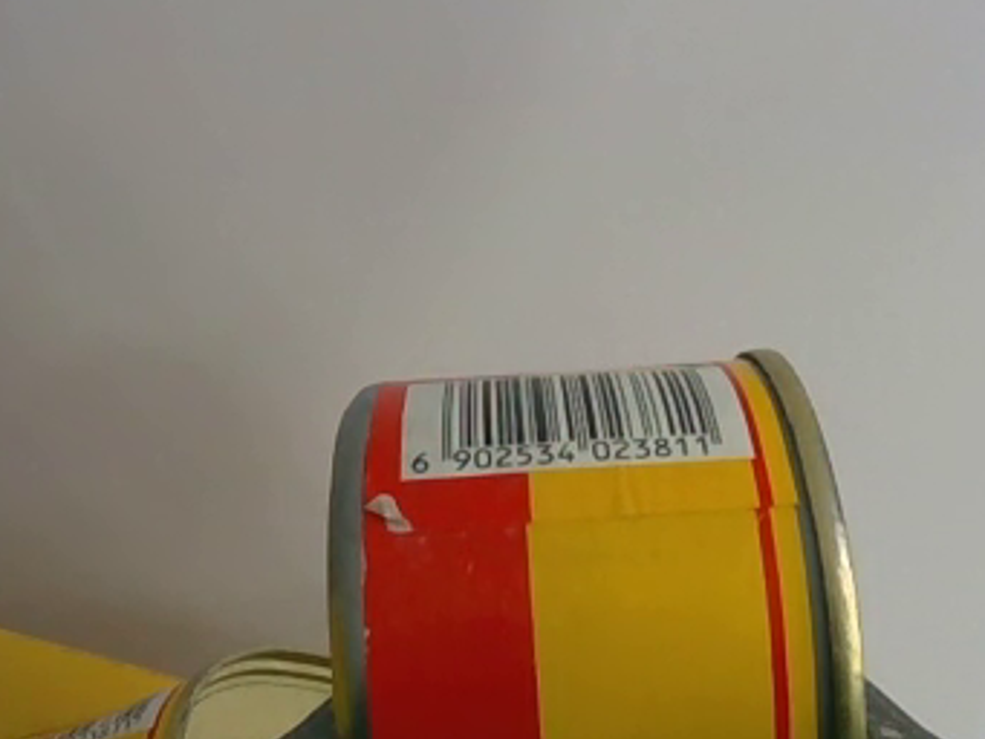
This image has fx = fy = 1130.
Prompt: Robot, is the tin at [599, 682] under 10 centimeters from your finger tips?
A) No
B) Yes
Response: B)

